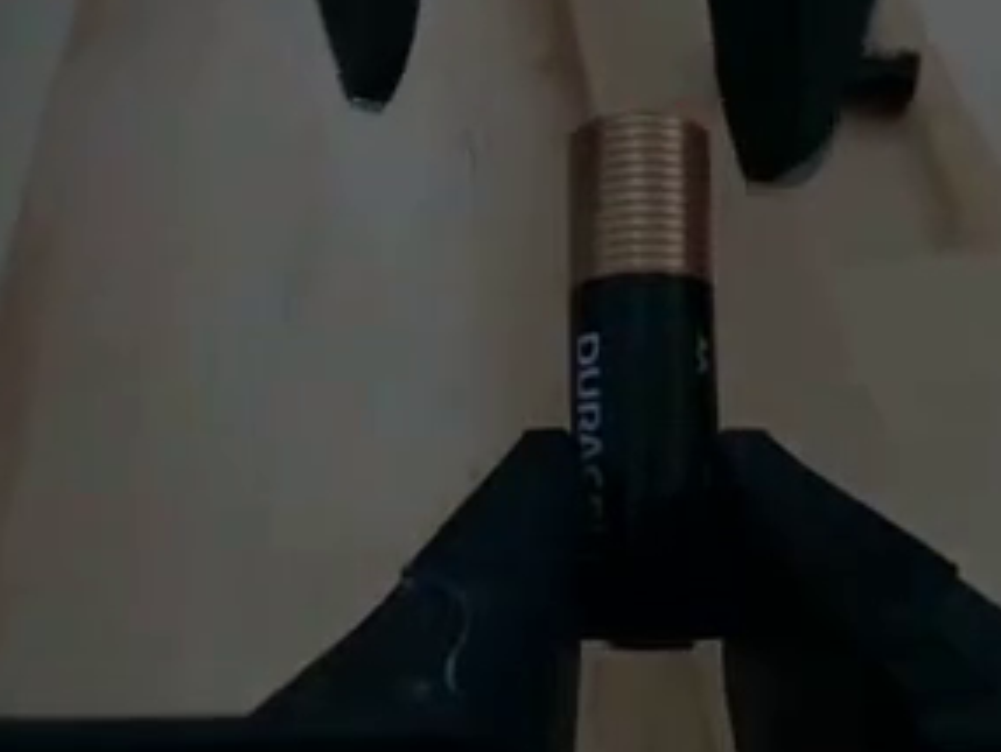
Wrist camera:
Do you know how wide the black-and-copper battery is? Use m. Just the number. 0.013
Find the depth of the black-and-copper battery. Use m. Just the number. 0.105
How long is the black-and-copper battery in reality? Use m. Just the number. 0.050
